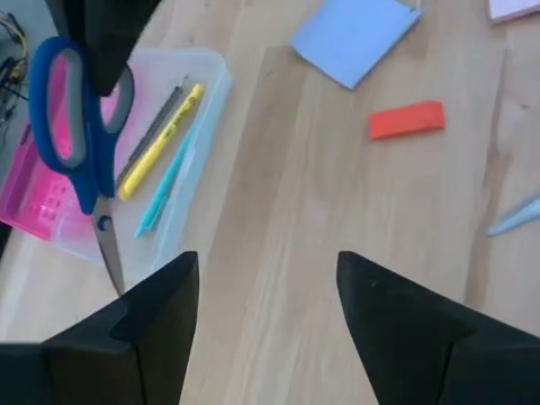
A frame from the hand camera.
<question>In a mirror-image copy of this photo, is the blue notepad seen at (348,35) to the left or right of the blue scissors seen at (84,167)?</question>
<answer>left</answer>
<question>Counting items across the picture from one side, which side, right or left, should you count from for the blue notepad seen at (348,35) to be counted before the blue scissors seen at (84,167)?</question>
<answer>right</answer>
